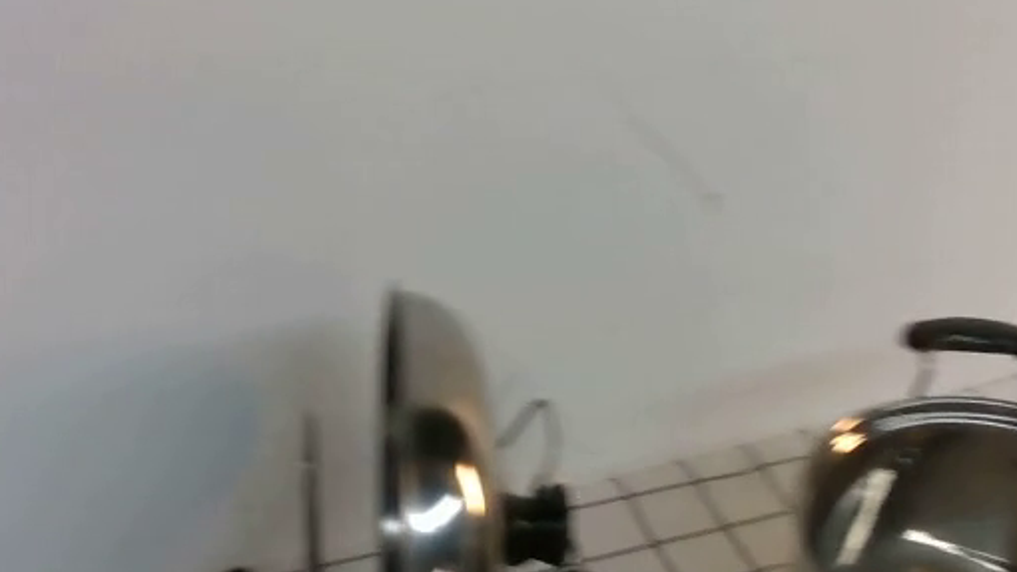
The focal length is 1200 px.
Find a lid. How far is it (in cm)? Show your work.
Position in the image: (441, 499)
Edge pixels: (381, 537), (501, 537)
Size in pixels = 501 − 381 = 120 px
Physical size ≈ 4.0 cm
Distance = focal length × physical size / size in pixels = 1200 × 4.0 / 120 = 40.0 cm
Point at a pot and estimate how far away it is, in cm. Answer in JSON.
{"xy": [964, 519], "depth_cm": 66.5}
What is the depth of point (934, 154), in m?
0.730
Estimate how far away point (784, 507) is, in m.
0.782
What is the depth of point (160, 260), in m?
0.538
